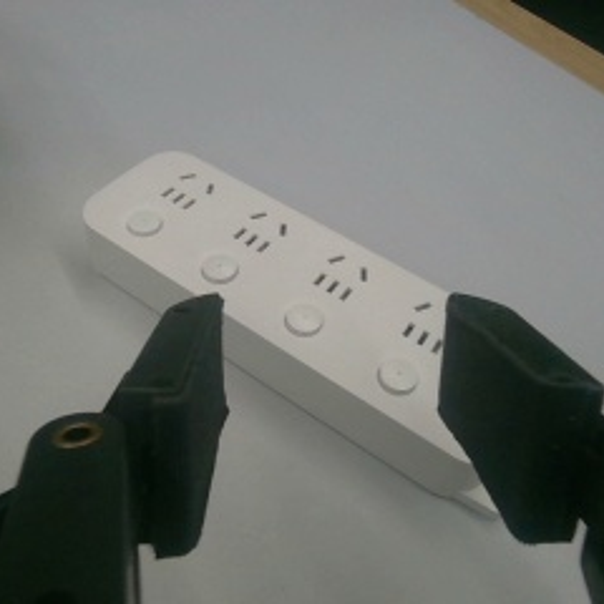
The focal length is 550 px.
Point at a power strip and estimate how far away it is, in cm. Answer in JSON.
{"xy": [335, 318], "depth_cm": 21.9}
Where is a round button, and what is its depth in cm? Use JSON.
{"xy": [398, 378], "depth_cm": 20.1}
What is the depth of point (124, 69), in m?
0.375
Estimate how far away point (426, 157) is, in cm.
34.3
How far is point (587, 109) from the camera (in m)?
0.398
